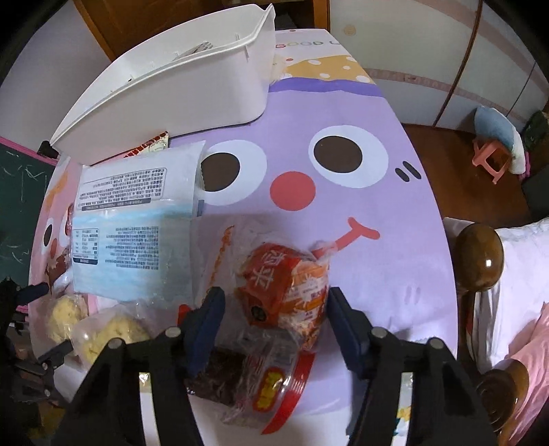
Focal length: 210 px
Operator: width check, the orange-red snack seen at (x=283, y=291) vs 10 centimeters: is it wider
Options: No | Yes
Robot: No
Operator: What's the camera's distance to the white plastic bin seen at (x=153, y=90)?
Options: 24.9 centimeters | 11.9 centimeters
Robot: 11.9 centimeters
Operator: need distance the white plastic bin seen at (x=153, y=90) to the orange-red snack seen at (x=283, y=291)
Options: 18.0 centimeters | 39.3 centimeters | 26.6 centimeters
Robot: 18.0 centimeters
